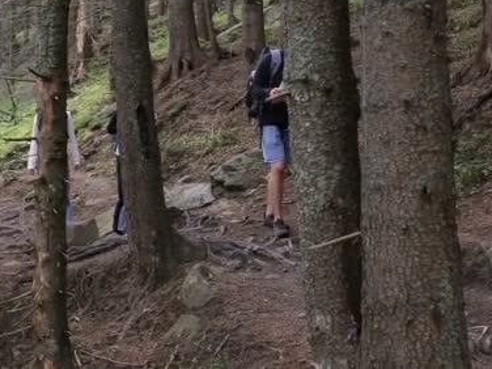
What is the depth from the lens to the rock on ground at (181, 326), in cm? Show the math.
Opposite edges: (194, 314), (173, 339)
Physical size parallel to the image plane: about 26.2 cm
Apparent size = sqrt((194 - 173)^2 + (339 - 314)^2) = 33 px
Focal length: about 720 px
Distance = focal length * physical size / apparent size = 720 * 26.2 / 33 = 571.6 cm
